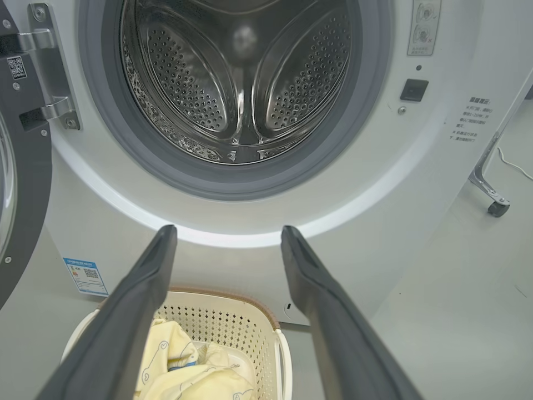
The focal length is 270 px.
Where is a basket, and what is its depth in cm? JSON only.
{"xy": [227, 321], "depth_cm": 47.1}
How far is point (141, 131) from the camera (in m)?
0.353
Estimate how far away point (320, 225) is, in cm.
37.8
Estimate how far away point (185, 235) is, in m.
0.425
